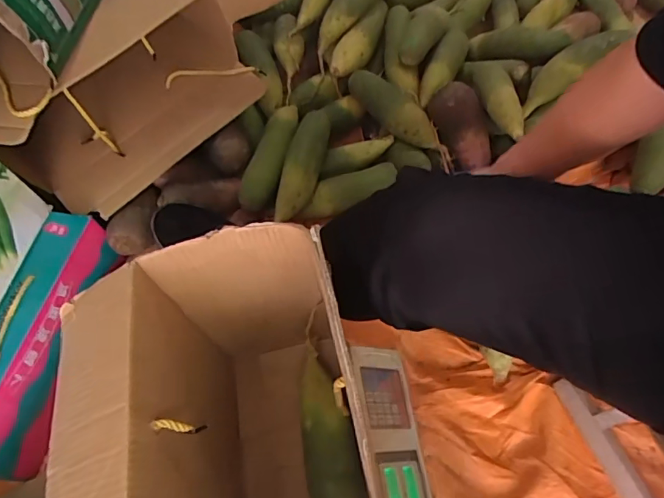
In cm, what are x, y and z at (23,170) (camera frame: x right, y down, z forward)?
(-44.2, -11.3, 71.0)

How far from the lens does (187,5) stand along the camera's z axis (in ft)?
2.253

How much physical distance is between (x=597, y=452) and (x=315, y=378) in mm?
374

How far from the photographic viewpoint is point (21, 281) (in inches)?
25.69

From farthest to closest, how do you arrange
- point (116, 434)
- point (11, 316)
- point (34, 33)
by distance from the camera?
point (11, 316) → point (34, 33) → point (116, 434)

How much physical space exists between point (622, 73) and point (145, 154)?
2.079ft

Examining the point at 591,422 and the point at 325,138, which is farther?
the point at 325,138

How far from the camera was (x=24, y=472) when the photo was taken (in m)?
0.642

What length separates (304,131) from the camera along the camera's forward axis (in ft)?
2.511

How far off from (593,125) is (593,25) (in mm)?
614

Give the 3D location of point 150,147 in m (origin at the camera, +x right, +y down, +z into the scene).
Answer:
(-0.279, -0.156, 0.752)

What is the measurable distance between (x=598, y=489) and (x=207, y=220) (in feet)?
2.027

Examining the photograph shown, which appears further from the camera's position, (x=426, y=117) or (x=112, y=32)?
(x=426, y=117)

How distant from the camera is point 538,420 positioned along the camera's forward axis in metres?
0.613

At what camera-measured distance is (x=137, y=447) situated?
1.009 ft

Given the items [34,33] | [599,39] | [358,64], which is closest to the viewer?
[34,33]

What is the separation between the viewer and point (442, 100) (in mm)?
740

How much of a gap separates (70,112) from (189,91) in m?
0.174

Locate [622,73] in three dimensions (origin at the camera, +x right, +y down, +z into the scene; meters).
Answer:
(0.236, -0.142, 0.380)

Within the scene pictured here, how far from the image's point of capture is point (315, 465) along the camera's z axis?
1.587ft

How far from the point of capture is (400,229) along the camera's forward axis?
31.8cm

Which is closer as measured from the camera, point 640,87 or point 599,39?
point 640,87

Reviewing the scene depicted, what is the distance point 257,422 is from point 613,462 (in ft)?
1.451
